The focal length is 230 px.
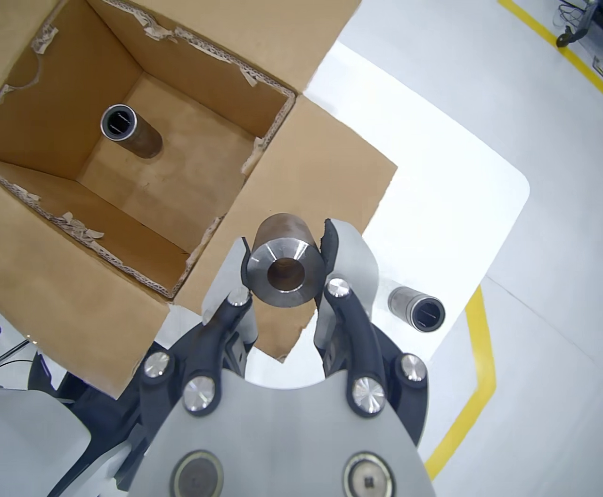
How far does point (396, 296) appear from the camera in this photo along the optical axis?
13.67 inches

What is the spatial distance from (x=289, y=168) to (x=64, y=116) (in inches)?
13.36

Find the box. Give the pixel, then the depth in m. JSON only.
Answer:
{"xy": [207, 65], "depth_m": 0.236}

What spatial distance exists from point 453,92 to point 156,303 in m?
1.43

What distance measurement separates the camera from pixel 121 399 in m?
0.58

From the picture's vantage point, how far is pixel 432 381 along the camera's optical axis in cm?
96.4

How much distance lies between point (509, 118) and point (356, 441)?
1566mm

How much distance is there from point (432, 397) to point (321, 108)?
1.29 m

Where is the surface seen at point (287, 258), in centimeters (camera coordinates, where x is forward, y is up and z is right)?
(10.4, -0.9, -0.3)

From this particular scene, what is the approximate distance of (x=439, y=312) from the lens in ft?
0.98

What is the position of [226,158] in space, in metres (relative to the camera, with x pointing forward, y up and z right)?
(0.358, 0.128, -0.107)

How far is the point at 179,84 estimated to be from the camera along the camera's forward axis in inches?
12.99

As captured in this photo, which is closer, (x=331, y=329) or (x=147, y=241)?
(x=331, y=329)

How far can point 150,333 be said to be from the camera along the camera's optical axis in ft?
0.68

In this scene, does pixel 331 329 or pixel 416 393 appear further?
pixel 331 329

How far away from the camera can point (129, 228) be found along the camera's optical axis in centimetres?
30.6

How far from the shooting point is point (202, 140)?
358 mm

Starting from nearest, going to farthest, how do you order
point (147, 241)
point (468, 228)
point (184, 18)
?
point (184, 18) < point (147, 241) < point (468, 228)
